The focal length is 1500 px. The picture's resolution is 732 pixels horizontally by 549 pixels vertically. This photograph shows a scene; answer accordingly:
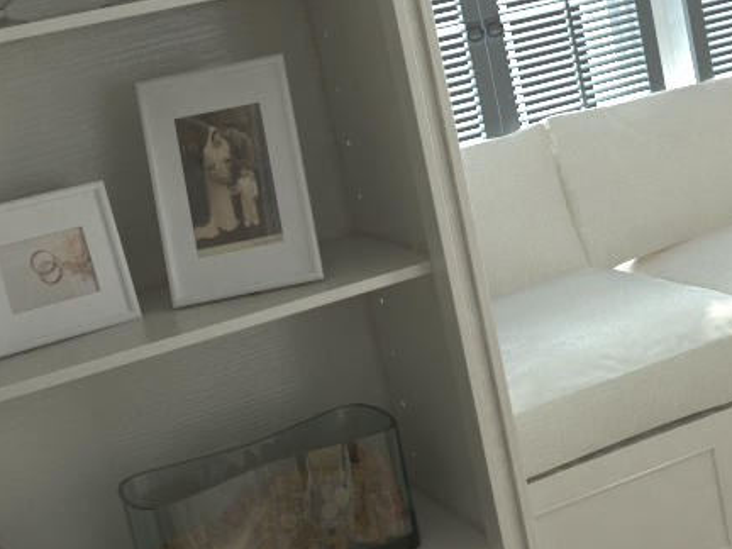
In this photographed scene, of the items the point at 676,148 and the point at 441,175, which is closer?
the point at 441,175

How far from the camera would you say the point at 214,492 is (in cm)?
202

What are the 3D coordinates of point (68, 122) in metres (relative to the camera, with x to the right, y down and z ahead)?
(-0.42, -0.21, 2.13)

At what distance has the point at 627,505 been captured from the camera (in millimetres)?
2607

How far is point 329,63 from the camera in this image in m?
2.21

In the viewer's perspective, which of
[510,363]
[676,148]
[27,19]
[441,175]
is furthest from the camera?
[676,148]

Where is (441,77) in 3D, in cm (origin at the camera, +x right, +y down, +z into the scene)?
(10, -25, 191)

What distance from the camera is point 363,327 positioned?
7.65 ft

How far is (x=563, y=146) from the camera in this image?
3241 millimetres

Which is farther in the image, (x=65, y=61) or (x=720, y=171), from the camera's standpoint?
(x=720, y=171)

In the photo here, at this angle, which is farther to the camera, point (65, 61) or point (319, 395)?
point (319, 395)

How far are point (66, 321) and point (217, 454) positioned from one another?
0.30 metres

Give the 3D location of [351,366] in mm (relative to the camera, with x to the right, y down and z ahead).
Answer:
(-21, 140, 2332)

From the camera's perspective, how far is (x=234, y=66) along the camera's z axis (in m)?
2.02

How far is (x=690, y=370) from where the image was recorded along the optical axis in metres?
2.61

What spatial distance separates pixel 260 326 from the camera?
2.27 meters

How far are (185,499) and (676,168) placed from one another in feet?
5.43

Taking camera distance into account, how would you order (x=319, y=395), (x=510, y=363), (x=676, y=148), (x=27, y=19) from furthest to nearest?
(x=676, y=148) → (x=510, y=363) → (x=319, y=395) → (x=27, y=19)

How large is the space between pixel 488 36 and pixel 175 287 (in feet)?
4.64

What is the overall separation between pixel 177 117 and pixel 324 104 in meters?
0.30

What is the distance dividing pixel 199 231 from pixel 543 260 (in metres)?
1.29

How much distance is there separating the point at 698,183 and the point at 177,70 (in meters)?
1.50

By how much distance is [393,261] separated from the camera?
2035 mm
